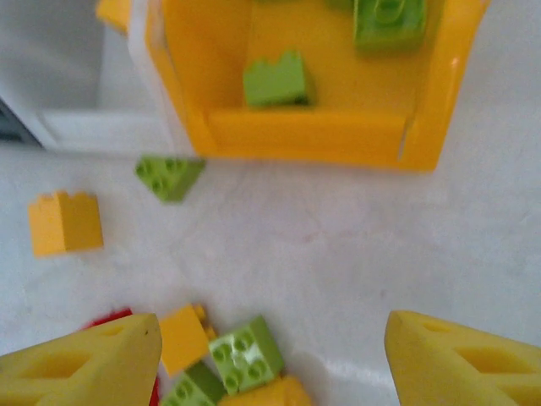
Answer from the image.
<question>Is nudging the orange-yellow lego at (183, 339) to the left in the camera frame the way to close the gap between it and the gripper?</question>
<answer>No.</answer>
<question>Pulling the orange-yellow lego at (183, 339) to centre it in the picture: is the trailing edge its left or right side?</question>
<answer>Left.</answer>
